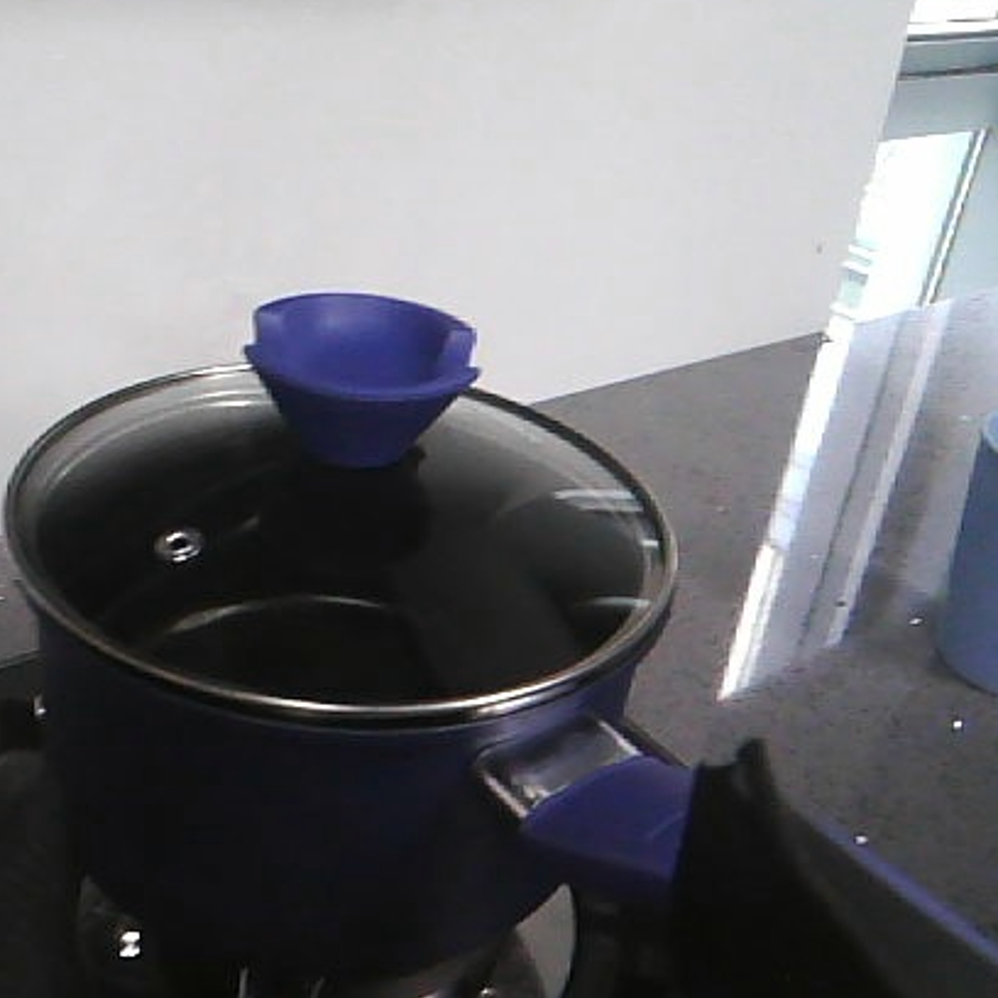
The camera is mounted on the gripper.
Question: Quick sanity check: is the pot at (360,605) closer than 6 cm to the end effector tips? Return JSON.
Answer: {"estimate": false}

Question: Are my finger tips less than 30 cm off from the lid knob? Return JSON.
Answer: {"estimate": true}

